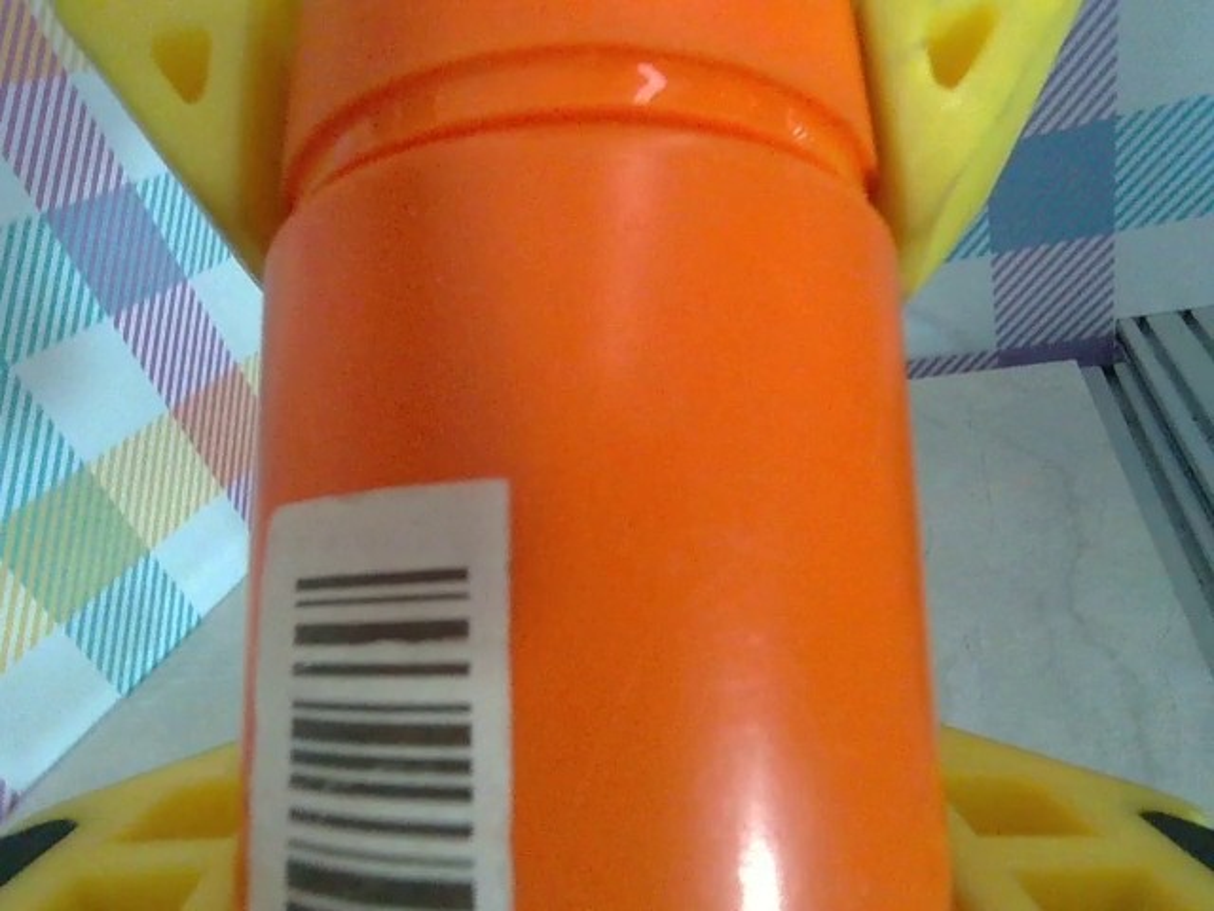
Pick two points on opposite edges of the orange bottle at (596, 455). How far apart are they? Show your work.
Actual span ~ 5.0 cm
Opposite edges: (262, 455), (909, 455)
Span in the image = 909 - 262 = 647 px
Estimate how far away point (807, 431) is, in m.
0.05
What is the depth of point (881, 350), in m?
0.06
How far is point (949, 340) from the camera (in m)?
0.67
